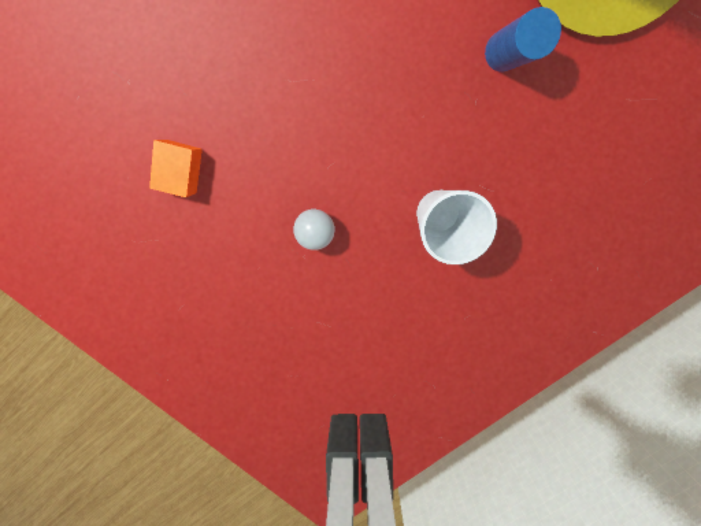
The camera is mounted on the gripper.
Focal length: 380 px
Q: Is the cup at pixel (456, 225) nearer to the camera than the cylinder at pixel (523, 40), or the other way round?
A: cylinder
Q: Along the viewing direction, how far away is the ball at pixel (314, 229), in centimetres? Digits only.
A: 37.4
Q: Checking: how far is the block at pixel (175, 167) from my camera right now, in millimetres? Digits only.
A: 365
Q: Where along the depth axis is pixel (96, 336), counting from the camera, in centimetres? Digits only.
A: 45.6
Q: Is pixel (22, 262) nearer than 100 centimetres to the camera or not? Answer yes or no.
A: Yes.
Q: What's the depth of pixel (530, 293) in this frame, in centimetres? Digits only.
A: 44.8
